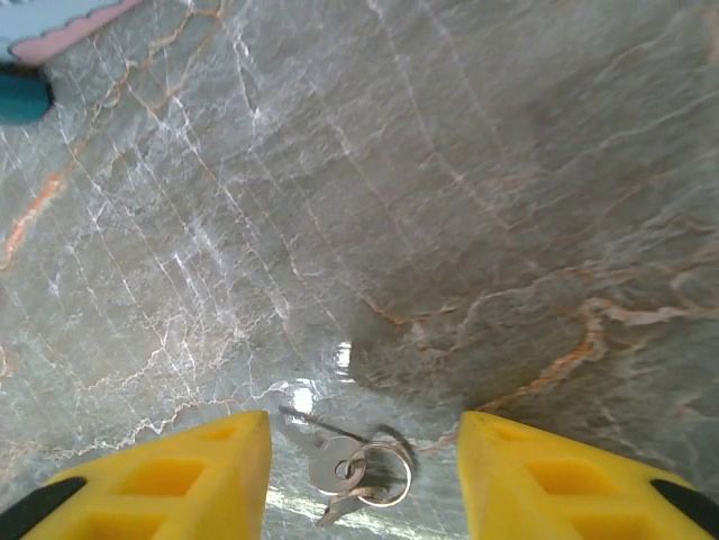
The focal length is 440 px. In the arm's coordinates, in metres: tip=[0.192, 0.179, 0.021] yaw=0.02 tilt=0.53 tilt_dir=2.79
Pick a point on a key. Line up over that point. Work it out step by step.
Key: at (327, 456)
Going straight down, the gripper lands at: (385, 408)
Error right in the image ≈ -0.016 m
Error up in the image ≈ -0.019 m
Image right, in the arm's axes = (cos(yaw), sin(yaw)) = (cos(0.02), sin(0.02)) = (1.000, 0.020)
Image up, in the arm's axes = (-sin(yaw), cos(yaw)) = (-0.020, 1.000)
Move = error right · image right + error up · image up = -0.016 · (1.000, 0.020) + (-0.019) · (-0.020, 1.000) = (-0.016, -0.019) m
Goal = tip + move = (0.192, 0.179) + (-0.016, -0.019) = (0.176, 0.160) m
Length of the move = √((-0.016)² + (-0.019)²) = 0.025 m
Lined up before moving (within 0.02 m)? 0.025 ≥ 0.02, so no
